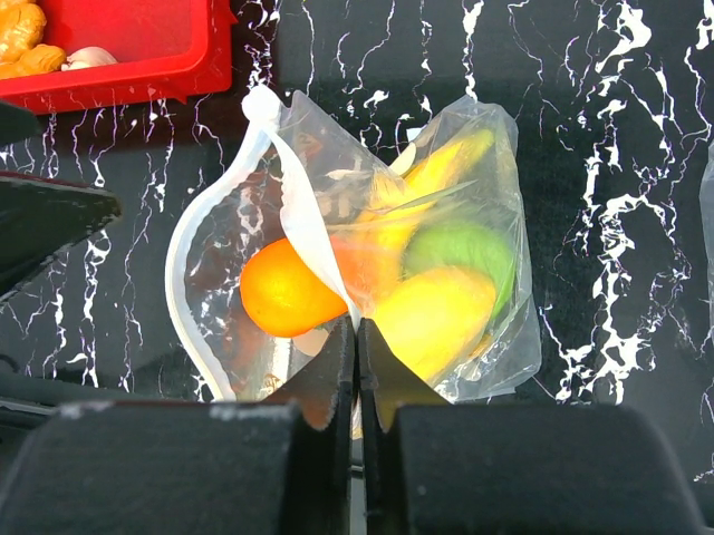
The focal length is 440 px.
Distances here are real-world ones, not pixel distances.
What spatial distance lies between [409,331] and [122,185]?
1.085ft

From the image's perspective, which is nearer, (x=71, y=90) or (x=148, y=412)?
(x=148, y=412)

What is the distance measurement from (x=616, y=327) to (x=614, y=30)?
0.236 metres

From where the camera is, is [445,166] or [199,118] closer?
[445,166]

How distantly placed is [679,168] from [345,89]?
0.908 ft

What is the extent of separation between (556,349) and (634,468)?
349 mm

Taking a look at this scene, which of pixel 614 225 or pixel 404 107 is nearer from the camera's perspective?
pixel 614 225

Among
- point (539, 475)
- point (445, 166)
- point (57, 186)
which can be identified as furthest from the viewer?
point (445, 166)

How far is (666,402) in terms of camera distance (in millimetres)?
335

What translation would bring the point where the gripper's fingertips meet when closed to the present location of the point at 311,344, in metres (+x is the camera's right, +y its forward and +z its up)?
(-0.031, 0.137, -0.028)

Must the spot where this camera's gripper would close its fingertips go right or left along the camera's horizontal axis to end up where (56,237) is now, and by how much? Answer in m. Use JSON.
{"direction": "left", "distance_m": 0.114}

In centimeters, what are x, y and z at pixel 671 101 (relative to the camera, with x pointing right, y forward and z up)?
(24.1, 33.7, 13.3)

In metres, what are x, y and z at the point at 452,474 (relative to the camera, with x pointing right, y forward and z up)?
(0.007, 0.031, -0.015)

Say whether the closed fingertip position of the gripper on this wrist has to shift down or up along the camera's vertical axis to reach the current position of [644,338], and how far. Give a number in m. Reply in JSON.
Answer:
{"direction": "down", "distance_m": 0.032}

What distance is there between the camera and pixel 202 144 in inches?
15.87

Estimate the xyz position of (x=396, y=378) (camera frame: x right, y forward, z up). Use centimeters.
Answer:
(0.7, 9.3, -2.3)

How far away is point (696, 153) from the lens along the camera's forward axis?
33.3 centimetres

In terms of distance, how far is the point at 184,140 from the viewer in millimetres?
406

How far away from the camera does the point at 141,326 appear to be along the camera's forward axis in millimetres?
412

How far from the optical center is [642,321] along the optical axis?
0.338 meters

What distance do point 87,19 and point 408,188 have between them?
1.227ft

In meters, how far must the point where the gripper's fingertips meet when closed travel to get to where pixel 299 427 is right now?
0.109

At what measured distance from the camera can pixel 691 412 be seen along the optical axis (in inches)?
13.07

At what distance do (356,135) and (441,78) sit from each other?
0.085 m

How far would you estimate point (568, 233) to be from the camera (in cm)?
34.8

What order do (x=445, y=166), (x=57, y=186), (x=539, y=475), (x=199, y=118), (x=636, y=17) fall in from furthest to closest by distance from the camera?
(x=199, y=118)
(x=636, y=17)
(x=445, y=166)
(x=57, y=186)
(x=539, y=475)

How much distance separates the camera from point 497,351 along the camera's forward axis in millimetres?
330
